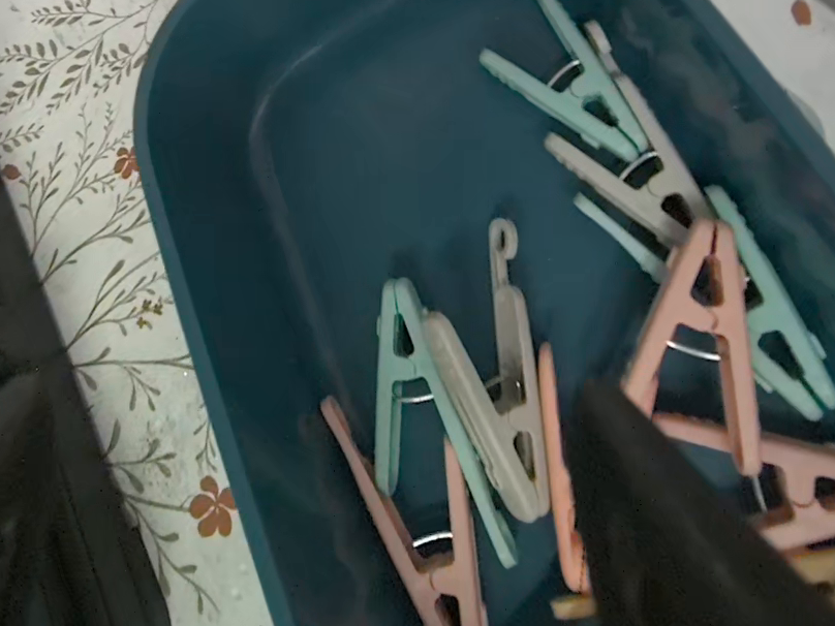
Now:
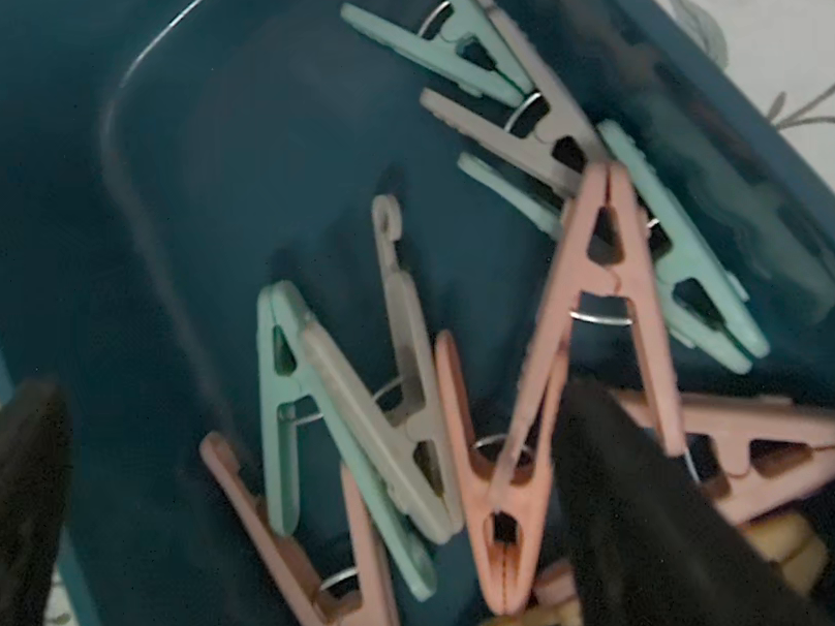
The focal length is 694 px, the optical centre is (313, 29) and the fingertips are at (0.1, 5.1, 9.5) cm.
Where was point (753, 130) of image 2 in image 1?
out of view
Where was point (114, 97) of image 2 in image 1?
[266, 98]
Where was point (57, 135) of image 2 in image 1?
[223, 123]
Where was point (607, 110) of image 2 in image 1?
[714, 176]
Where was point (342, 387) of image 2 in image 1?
[459, 374]
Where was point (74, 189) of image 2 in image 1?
[230, 171]
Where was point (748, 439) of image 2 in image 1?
[814, 476]
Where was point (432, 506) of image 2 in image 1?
[525, 488]
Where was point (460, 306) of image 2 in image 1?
[559, 324]
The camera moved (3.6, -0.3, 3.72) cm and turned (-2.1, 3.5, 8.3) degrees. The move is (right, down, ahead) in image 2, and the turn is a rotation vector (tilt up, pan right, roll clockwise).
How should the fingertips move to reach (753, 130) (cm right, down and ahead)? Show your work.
In image 1: out of view, so can't triangulate
Depth ~ 12.5 cm
Right of the camera = (x - centre x) * depth / focal length = (753 - 313) * 12.5 / 694 = 7.9 cm
Down from the camera = (y - centre y) * depth / focal length = (130 - 29) * 12.5 / 694 = 1.8 cm
Offset = (right, down, depth) - fingertips = (7.9, 1.8, 12.5) - (0.1, 5.1, 9.5) = (7.8, -3.3, 3.0) cm
Between the fingers? no
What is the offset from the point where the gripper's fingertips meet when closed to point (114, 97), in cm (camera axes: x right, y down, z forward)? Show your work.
In image 1: (266, 98)
Lens distortion: small
Corrected for the turn = (266, 98) rotated by (2.1, -3.5, -8.3) degrees = (232, 82)
Parallax in x = 232 - 114 = 118 px
Pixels from centre = 232 - 313 = -81 px
Depth = (focal length * move right - pixels from centre * move ahead) / parallax = (694 * 3.6 - (-81) * 3.72) / 118 = (2498.4 - (-301.32)) / 118 = 2799.72 / 118 = 23.7 cm
Right of the camera = (x - centre x) * depth / focal length = (114 - 313) * 23.7 / 694 = -6.8 cm
Down from the camera = (y - centre y) * depth / focal length = (97 - 29) * 23.7 / 694 = 2.3 cm
Offset = (right, down, depth) - fingertips = (-6.8, 2.3, 23.7) - (0.1, 5.1, 9.5) = (-6.9, -2.8, 14.2) cm
Between the fingers? no
